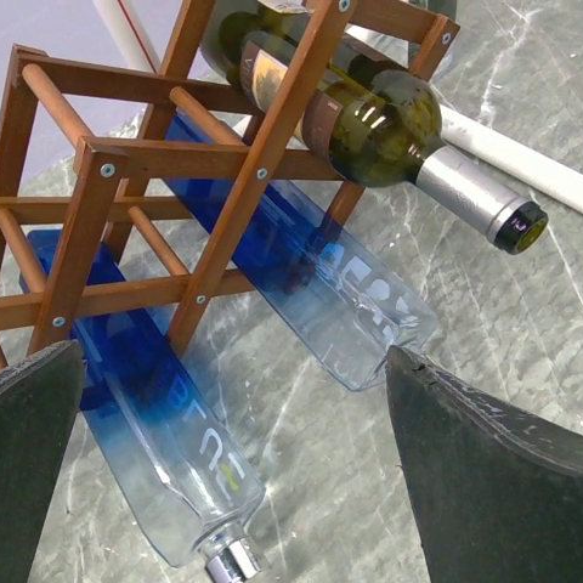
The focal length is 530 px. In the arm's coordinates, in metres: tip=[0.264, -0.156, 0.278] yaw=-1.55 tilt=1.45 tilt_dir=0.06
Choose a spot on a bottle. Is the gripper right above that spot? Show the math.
Bottle: pixel (190, 485)
Going straight down, the gripper lands at: (337, 512)
Gap right in the picture ≈ -0.075 m
Gap up in the picture ≈ 0.003 m
Picture right, in the arm's axes = (cos(yaw), sin(yaw)) = (cos(-1.55), sin(-1.55)) = (0.021, -1.000)
Picture up, in the arm's axes = (-sin(yaw), cos(yaw)) = (1.000, 0.021)
Move = gap right × picture right + gap up × picture up = -0.075 × (0.021, -1.000) + 0.003 × (1.000, 0.021) = (0.001, 0.075) m
Goal = tip + move = (0.264, -0.156) + (0.001, 0.075) = (0.265, -0.081) m
Length of the move = √(0.001² + 0.075²) = 0.075 m
Lined up (within 0.02 m)? 0.075 ≥ 0.02, so no
